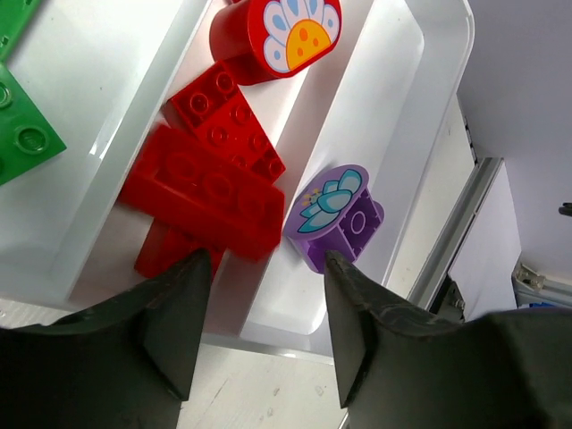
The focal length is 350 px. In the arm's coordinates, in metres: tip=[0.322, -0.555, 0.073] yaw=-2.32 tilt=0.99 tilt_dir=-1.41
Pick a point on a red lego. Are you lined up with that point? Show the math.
Red lego: pixel (191, 188)
Going straight down, the gripper lands at: (242, 249)
Gap right in the image ~ -0.024 m
Gap up in the image ~ 0.030 m
Image right, in the arm's axes = (cos(yaw), sin(yaw)) = (cos(-2.32), sin(-2.32)) = (-0.681, -0.732)
Image up, in the arm's axes = (-sin(yaw), cos(yaw)) = (0.732, -0.681)
Move = gap right * image right + gap up * image up = -0.024 * (-0.681, -0.732) + 0.030 * (0.732, -0.681) = (0.038, -0.003) m
Goal = tip + move = (0.322, -0.555) + (0.038, -0.003) = (0.360, -0.558) m
Length of the move = sqrt(0.038**2 + (-0.003)**2) = 0.038 m
Lined up (within 0.02 m)? 0.038 >= 0.02, so no
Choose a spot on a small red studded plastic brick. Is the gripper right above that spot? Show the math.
Small red studded plastic brick: pixel (165, 246)
Going straight down, the gripper lands at: (242, 249)
Gap right in the image ~ -0.030 m
Gap up in the image ~ 0.005 m
Image right, in the arm's axes = (cos(yaw), sin(yaw)) = (cos(-2.32), sin(-2.32)) = (-0.681, -0.732)
Image up, in the arm's axes = (-sin(yaw), cos(yaw)) = (0.732, -0.681)
Move = gap right * image right + gap up * image up = -0.030 * (-0.681, -0.732) + 0.005 * (0.732, -0.681) = (0.024, 0.019) m
Goal = tip + move = (0.322, -0.555) + (0.024, 0.019) = (0.346, -0.536) m
Length of the move = sqrt(0.024**2 + 0.019**2) = 0.031 m
Lined up (within 0.02 m)? 0.031 >= 0.02, so no
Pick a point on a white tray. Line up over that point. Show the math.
White tray: pixel (94, 63)
Going straight down, the gripper lands at: (242, 249)
Gap right in the image ~ -0.049 m
Gap up in the image ~ 0.079 m
Image right, in the arm's axes = (cos(yaw), sin(yaw)) = (cos(-2.32), sin(-2.32)) = (-0.681, -0.732)
Image up, in the arm's axes = (-sin(yaw), cos(yaw)) = (0.732, -0.681)
Move = gap right * image right + gap up * image up = -0.049 * (-0.681, -0.732) + 0.079 * (0.732, -0.681) = (0.091, -0.018) m
Goal = tip + move = (0.322, -0.555) + (0.091, -0.018) = (0.413, -0.573) m
Length of the move = sqrt(0.091**2 + (-0.018)**2) = 0.093 m
Lined up already (within 0.02 m)? 0.093 >= 0.02, so no
